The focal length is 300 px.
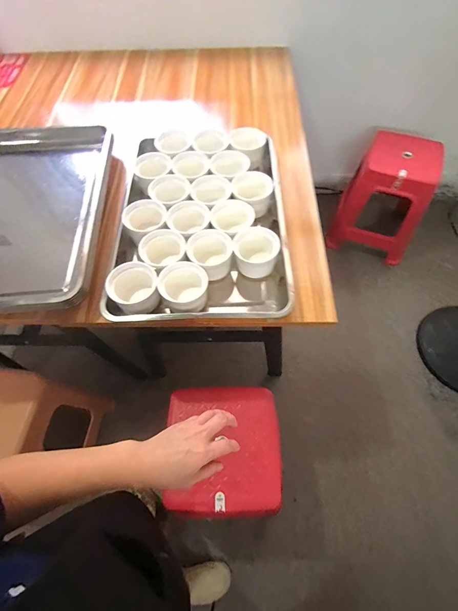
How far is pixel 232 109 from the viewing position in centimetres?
101.9

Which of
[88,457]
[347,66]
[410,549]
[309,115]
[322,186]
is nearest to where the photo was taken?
[88,457]

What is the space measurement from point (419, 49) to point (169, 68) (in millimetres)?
1092

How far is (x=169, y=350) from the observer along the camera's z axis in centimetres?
131.0

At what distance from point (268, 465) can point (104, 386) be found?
2.813 feet

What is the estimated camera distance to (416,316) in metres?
1.426

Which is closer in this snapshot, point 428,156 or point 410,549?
point 410,549

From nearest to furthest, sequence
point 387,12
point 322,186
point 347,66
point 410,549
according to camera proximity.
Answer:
point 410,549 < point 387,12 < point 347,66 < point 322,186

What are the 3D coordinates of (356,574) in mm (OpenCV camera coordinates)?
(453, 955, 1084)

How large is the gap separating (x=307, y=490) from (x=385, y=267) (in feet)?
3.495

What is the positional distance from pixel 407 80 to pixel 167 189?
140.1 centimetres

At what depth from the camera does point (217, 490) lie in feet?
2.401

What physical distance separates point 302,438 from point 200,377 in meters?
0.483

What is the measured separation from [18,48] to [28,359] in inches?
49.00

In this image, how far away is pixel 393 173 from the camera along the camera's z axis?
1.242m

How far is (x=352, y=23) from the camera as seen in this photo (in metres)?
1.282

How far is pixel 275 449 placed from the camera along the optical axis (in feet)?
2.569

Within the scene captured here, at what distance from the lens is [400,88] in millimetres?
1440

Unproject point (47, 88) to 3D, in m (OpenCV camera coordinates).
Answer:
(-0.643, -0.766, 1.079)

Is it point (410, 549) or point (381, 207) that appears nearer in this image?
point (410, 549)

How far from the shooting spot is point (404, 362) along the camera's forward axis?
134.7 centimetres

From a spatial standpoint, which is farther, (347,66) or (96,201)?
(347,66)

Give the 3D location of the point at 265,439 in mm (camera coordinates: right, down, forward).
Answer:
(94, 344, 782)
